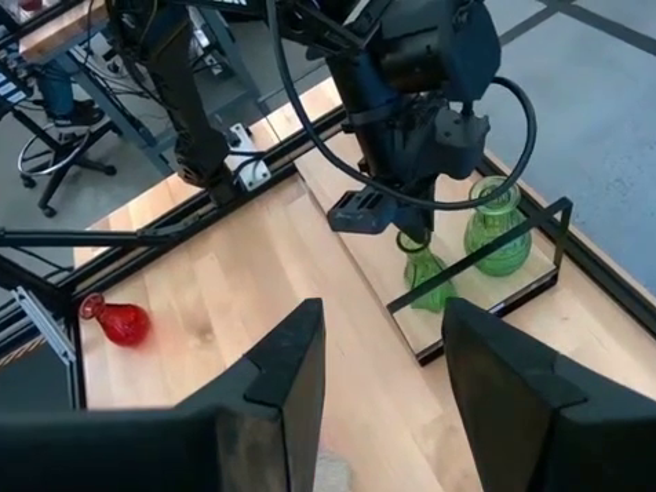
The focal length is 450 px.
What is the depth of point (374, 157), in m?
0.391
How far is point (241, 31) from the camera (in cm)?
297.1
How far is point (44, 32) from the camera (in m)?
1.692
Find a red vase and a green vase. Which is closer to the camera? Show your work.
Red vase: pixel (121, 317), depth: about 70.0 cm
Green vase: pixel (498, 215), depth: about 46.0 cm
Depths: 46.0 < 70.0
Closer: green vase
